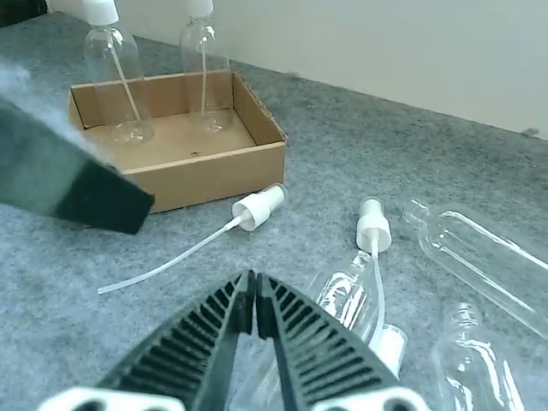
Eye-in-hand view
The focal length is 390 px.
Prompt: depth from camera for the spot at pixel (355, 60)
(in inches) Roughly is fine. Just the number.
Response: 17

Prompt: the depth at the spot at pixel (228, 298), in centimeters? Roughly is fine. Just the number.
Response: 11

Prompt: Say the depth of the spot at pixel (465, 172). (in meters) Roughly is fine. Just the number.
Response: 0.34

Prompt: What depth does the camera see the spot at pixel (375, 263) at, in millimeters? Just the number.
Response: 252

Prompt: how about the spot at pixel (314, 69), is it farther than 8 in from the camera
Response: yes

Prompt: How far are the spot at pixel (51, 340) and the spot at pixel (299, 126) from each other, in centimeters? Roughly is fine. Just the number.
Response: 28

